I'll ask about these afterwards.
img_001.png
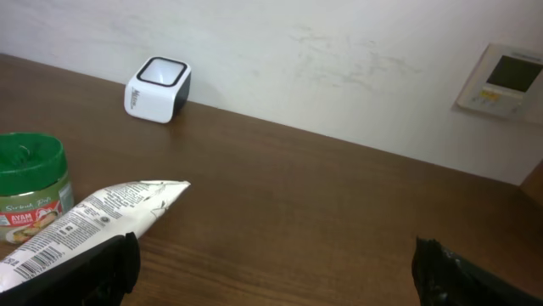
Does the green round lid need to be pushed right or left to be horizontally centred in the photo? Right
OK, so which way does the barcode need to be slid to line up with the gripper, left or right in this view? Right
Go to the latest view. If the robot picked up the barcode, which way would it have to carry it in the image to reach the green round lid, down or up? Up
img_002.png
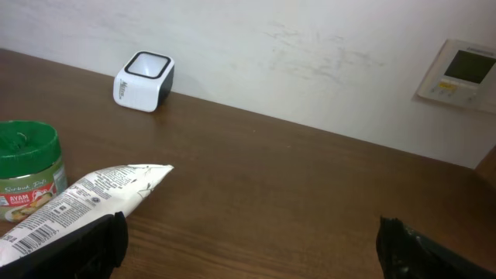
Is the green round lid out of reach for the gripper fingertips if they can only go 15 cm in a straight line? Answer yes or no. Yes
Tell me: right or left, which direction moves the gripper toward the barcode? Left
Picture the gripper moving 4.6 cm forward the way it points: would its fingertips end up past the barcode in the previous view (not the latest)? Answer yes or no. No
